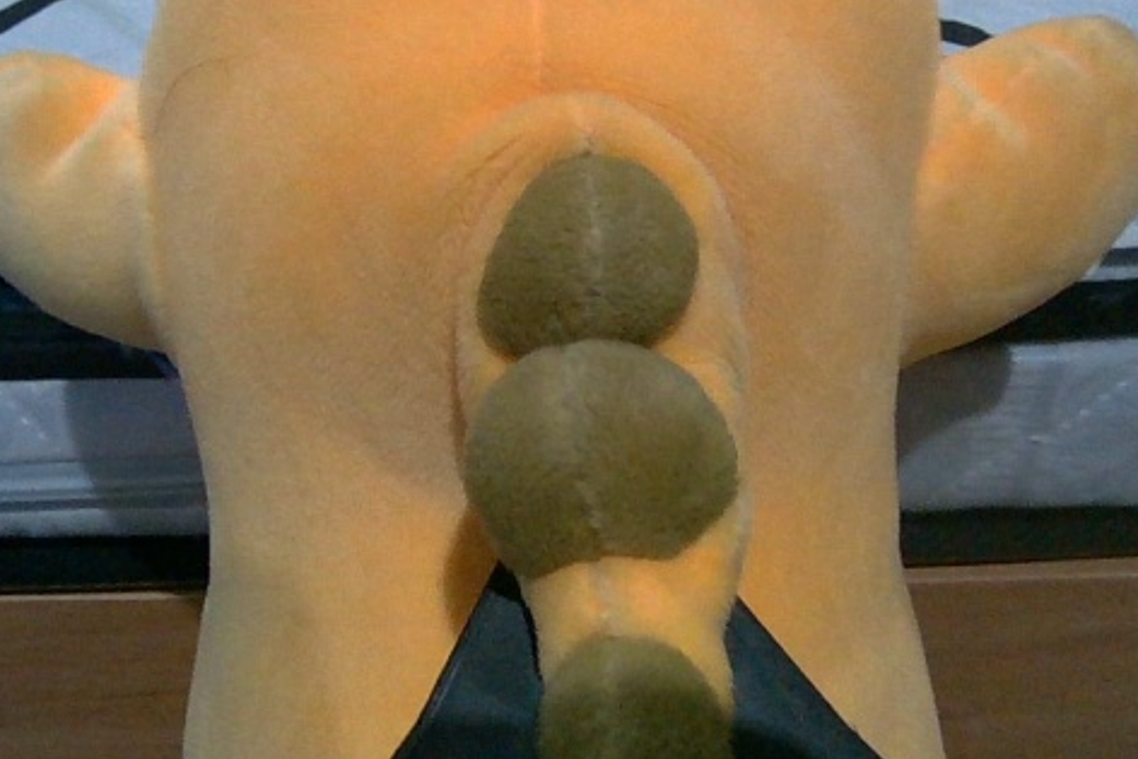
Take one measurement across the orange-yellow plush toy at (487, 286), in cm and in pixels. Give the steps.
Actual size ≈ 14.8 cm
Edge pixels: (22, 286), (1059, 286)
Size in pixels = 1059 - 22 = 1037 px
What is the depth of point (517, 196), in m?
0.084
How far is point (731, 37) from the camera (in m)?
0.097
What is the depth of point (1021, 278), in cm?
13.5
